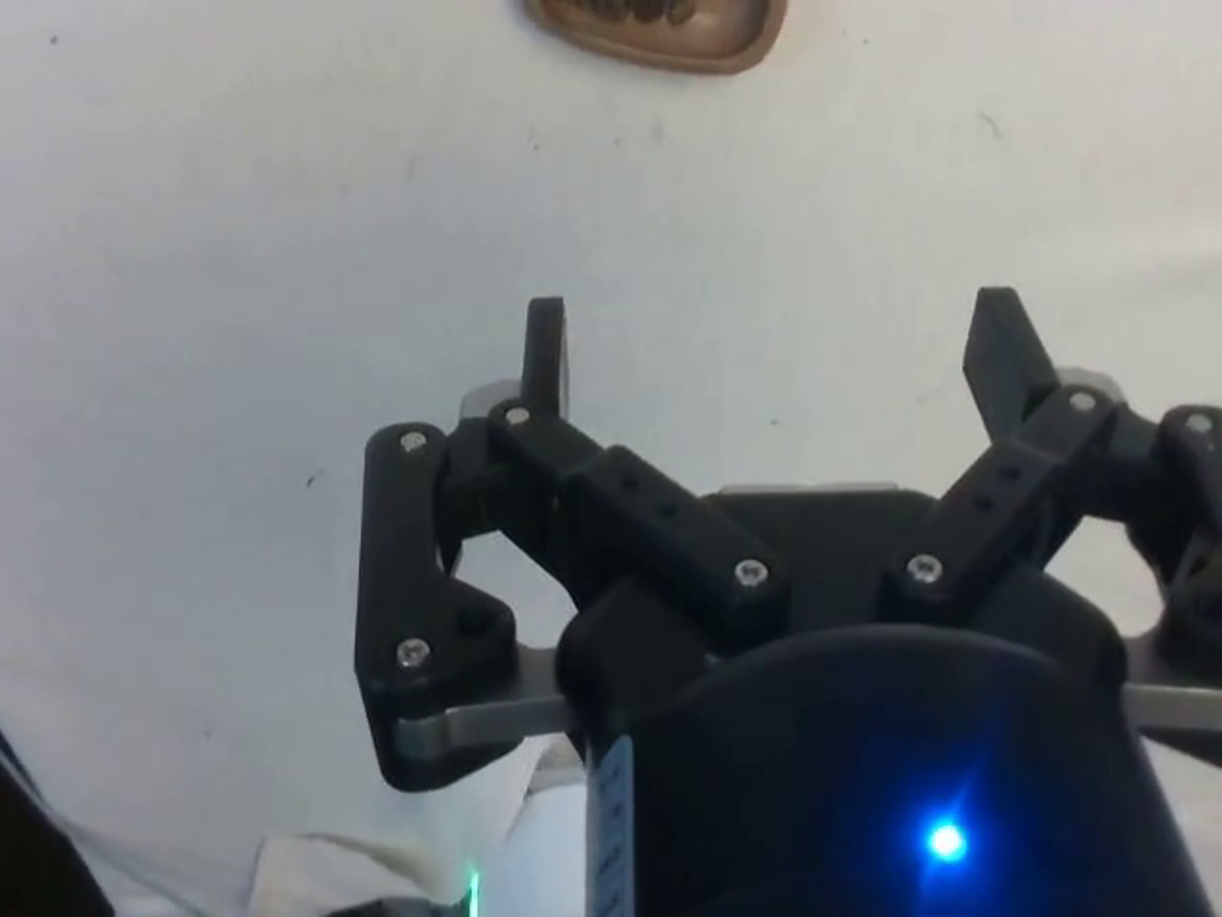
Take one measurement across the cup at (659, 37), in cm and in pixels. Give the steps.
Real size ≈ 8.0 cm
Edge pixels: (560, 37), (776, 37)
Size in the image = 776 - 560 = 216 px
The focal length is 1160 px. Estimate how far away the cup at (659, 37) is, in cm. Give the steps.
Distance from the camera = focal length · real size / size in the image = 1160 · 8.0 / 216 = 43.0 cm
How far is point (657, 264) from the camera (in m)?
0.506
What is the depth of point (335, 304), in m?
0.517
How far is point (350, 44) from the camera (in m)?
0.445
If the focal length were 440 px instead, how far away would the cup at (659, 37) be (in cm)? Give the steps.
Distance from the camera = focal length · real size / size in the image = 440 · 8.0 / 216 = 16.3 cm
